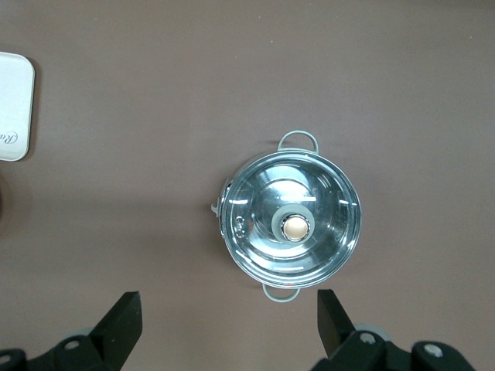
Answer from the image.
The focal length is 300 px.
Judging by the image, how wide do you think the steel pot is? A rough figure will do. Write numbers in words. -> twenty-four centimetres
